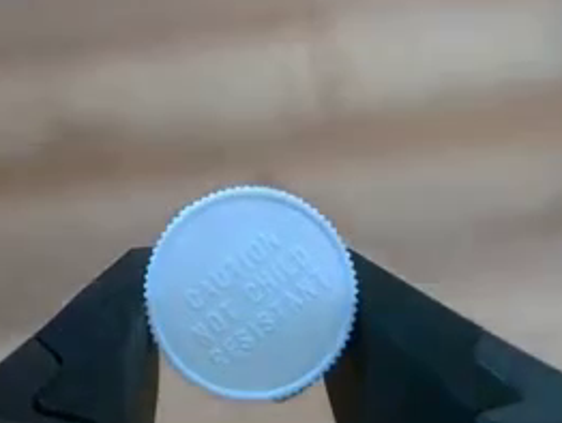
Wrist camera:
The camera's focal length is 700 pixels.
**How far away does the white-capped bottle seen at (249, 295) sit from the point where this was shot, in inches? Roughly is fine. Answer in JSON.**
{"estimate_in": 3}

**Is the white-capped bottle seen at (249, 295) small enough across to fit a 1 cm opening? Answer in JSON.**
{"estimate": false}

